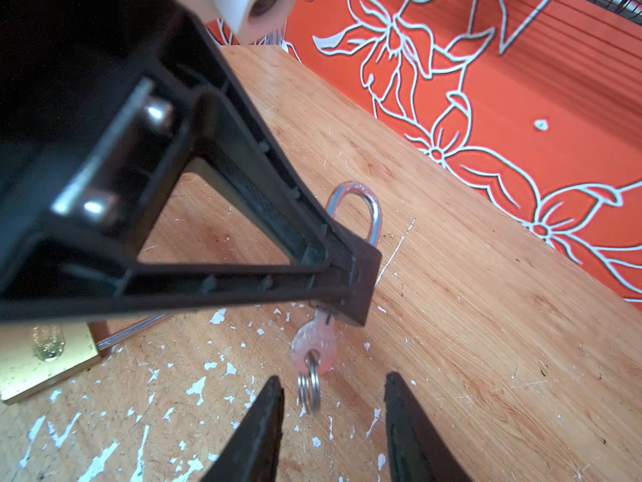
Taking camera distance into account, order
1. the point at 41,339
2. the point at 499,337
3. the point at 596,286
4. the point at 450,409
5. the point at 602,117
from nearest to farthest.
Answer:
the point at 41,339
the point at 450,409
the point at 499,337
the point at 602,117
the point at 596,286

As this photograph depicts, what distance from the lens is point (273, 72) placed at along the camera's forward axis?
0.571 meters

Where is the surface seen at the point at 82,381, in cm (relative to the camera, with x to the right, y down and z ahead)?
(-15.9, 8.8, 19.2)

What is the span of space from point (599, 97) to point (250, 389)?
56.6 centimetres

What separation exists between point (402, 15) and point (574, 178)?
40.7cm

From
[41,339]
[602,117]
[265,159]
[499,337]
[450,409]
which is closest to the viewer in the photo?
[265,159]

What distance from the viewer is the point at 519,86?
0.419 m

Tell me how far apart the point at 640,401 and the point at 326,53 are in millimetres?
765

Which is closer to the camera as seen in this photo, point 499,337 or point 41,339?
point 41,339

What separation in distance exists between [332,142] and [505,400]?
40.1cm

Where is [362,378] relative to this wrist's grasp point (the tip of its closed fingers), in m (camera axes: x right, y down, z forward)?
(0.033, 0.065, 0.142)

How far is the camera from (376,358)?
9.93 inches

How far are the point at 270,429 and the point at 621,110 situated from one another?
0.564 m

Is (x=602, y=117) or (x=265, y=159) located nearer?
(x=265, y=159)

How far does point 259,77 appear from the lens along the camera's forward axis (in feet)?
1.768

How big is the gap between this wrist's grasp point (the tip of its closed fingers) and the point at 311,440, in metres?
0.139

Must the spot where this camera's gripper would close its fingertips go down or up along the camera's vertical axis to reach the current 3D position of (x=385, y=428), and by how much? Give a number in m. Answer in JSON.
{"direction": "down", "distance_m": 0.094}

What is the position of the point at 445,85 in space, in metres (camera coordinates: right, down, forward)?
(0.236, -0.275, 0.490)

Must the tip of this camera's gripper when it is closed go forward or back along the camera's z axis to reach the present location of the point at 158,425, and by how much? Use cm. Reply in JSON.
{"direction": "forward", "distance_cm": 9.2}

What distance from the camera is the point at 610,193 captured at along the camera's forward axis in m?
0.397

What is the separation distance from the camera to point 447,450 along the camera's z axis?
62 mm

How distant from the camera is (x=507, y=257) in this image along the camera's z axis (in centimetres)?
39.9

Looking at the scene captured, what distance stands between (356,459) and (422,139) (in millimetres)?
536

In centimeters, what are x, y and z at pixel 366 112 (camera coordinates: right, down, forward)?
(10.1, -26.4, 58.1)

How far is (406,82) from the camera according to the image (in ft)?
1.752

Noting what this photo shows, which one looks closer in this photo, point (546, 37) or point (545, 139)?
point (546, 37)

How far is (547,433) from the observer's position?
0.251 m
